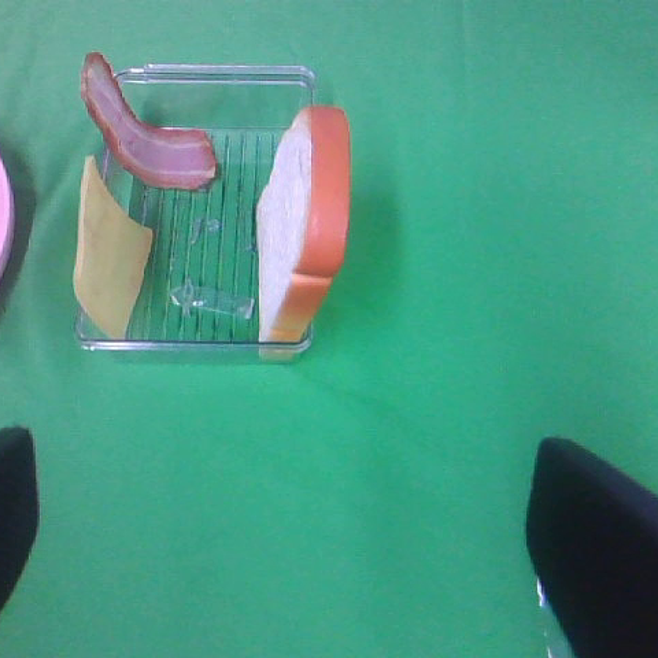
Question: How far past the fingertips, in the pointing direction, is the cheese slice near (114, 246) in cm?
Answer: Approx. 30.4cm

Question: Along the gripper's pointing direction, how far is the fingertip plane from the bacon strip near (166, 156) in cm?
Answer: Approx. 37.7cm

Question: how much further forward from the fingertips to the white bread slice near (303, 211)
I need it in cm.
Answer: Approx. 21.0cm

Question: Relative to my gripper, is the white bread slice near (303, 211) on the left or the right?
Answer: Right

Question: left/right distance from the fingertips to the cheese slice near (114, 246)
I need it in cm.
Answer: Left by 10.0cm

